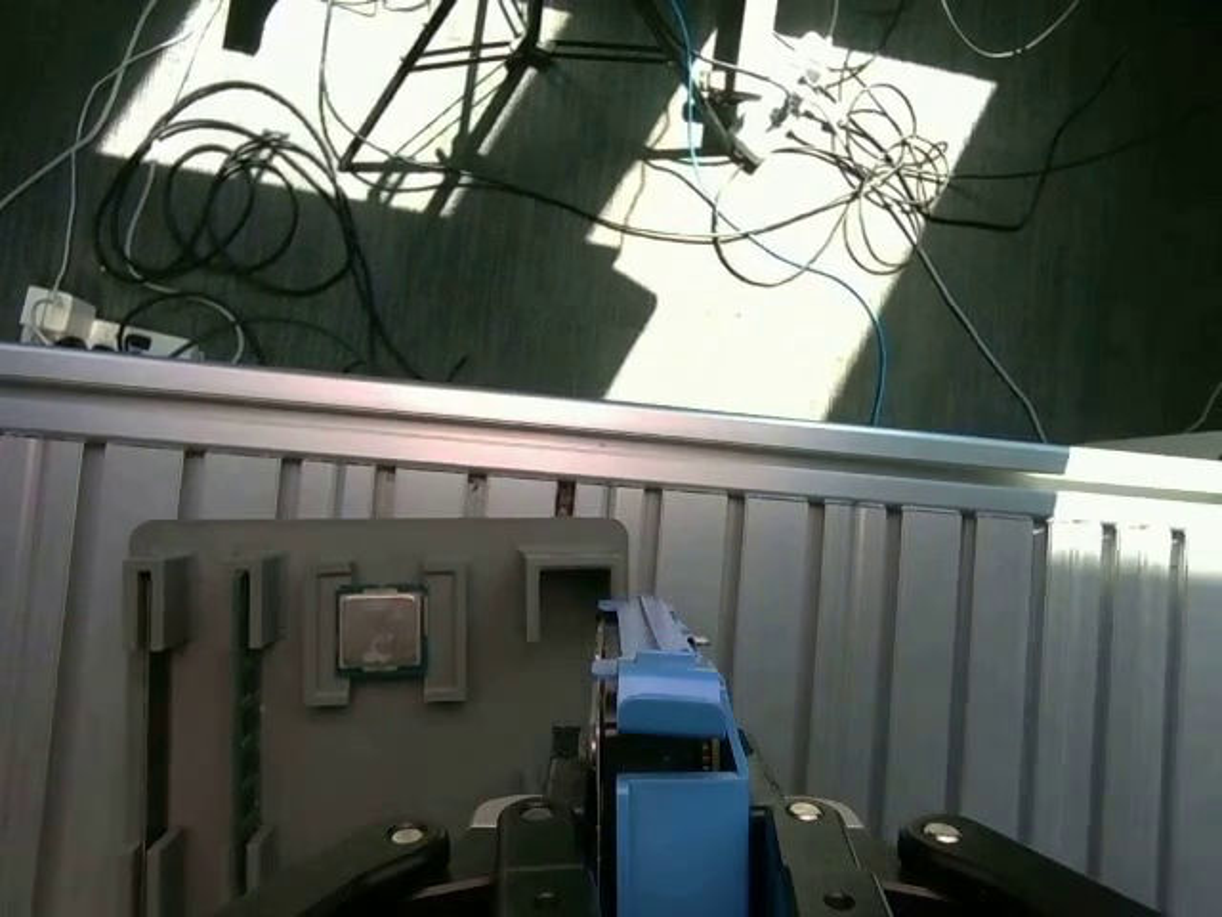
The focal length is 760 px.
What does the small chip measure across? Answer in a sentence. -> My estimate is 3.3 cm.
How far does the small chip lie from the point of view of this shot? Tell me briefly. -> Maybe 30.8 cm.
